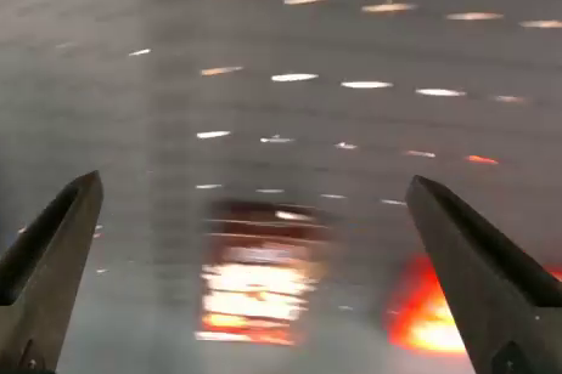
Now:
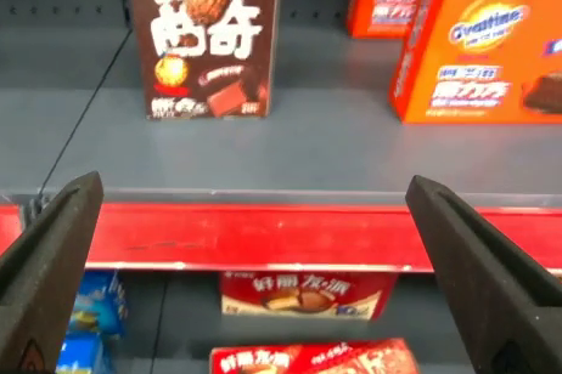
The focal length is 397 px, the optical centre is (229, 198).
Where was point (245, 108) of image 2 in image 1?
out of view
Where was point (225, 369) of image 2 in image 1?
out of view
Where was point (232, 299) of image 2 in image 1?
out of view
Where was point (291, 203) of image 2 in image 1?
out of view
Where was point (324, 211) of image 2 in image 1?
out of view
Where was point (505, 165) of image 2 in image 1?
out of view
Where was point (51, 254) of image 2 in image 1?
on the gripper
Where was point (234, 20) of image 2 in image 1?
out of view
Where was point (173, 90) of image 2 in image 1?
out of view
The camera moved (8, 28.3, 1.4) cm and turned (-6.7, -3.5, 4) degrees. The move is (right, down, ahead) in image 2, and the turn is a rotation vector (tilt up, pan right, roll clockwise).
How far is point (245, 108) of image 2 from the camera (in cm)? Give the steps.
Match in image 1: out of view, so can't triangulate
Depth ≈ 30.4 cm
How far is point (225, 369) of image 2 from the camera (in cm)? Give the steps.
Match in image 1: out of view, so can't triangulate
Depth ≈ 48.5 cm
